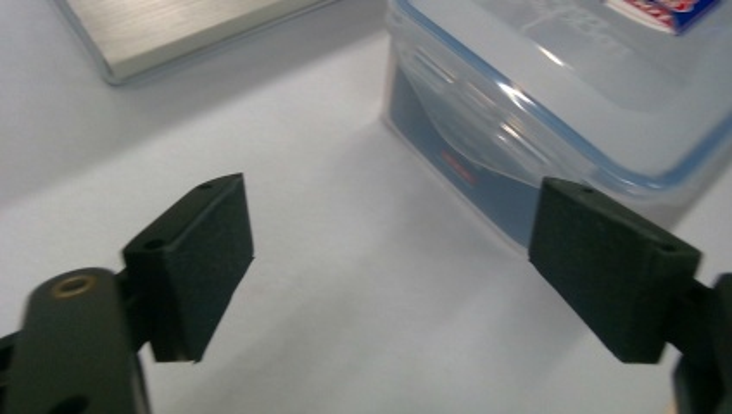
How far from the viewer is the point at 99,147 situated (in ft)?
0.571

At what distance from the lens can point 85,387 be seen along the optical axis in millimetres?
48

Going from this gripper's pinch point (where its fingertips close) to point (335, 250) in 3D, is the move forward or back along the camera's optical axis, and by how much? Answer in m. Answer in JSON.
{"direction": "forward", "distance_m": 0.047}

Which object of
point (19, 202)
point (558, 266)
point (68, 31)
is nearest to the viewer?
point (558, 266)

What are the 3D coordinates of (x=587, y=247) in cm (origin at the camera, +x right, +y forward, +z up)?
(5.1, 8.6, -0.9)

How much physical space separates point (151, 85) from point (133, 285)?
0.534 ft

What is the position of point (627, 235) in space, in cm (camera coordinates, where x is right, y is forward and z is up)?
(5.3, 7.5, -0.6)

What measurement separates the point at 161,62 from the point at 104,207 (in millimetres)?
84

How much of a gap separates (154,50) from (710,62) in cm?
24.1

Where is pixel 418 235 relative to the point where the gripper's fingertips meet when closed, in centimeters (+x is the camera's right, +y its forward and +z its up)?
(1.3, 5.4, -1.1)

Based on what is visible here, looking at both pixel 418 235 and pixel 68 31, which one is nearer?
pixel 418 235

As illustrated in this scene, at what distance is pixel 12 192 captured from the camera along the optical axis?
16.0 cm

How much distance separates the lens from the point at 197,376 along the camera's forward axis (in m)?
0.130

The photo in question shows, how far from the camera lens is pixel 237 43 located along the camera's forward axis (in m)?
0.217

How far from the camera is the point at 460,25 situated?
135 millimetres

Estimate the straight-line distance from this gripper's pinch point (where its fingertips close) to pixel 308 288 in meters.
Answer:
0.059

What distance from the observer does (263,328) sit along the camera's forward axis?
14.0 centimetres

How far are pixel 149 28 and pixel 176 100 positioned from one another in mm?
43

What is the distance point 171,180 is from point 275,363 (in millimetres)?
94

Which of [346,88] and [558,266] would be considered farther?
[346,88]

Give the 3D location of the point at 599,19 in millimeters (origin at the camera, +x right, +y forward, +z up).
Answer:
(90, 142, 72)

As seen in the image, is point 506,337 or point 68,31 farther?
point 68,31

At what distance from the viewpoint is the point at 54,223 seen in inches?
6.07

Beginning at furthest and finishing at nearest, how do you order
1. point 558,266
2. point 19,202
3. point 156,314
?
point 19,202, point 558,266, point 156,314

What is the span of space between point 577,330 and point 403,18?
0.462ft

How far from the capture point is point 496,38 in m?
0.132

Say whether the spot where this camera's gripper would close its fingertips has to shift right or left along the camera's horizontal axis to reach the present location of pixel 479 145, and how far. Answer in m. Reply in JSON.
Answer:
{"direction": "right", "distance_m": 0.034}
